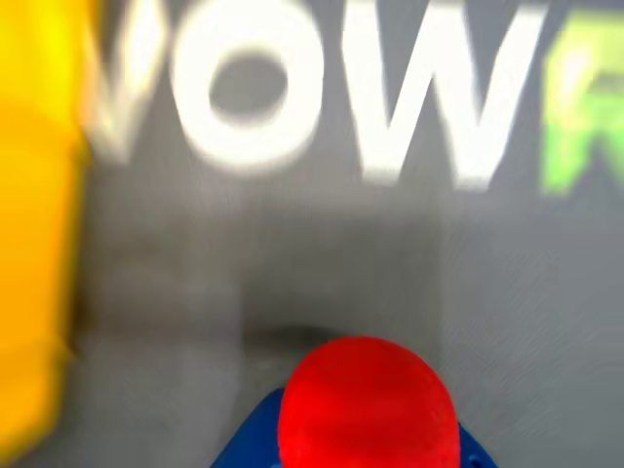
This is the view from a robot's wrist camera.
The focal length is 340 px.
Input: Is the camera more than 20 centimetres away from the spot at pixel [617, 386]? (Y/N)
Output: N
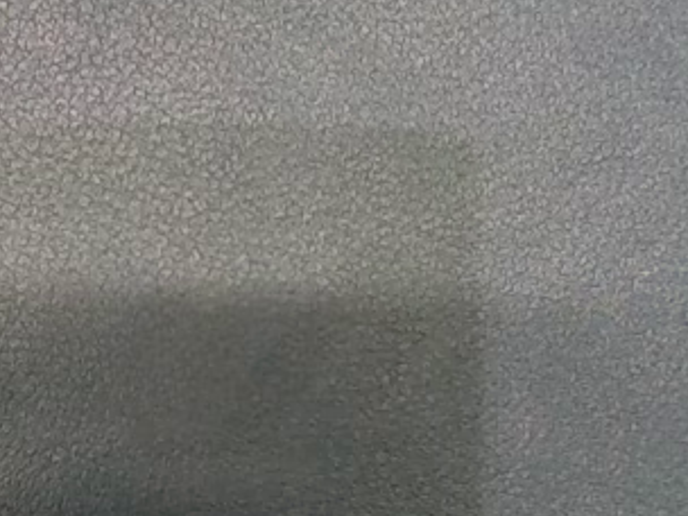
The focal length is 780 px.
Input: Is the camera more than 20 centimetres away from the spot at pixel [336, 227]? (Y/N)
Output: N
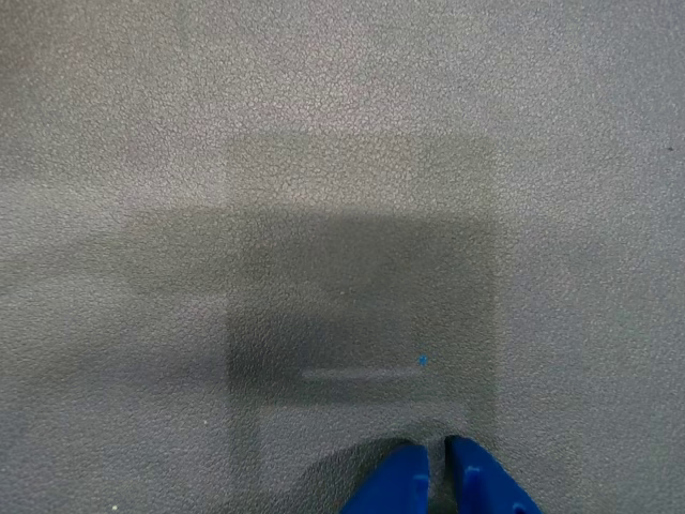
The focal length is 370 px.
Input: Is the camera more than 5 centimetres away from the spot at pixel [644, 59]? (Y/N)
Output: Y
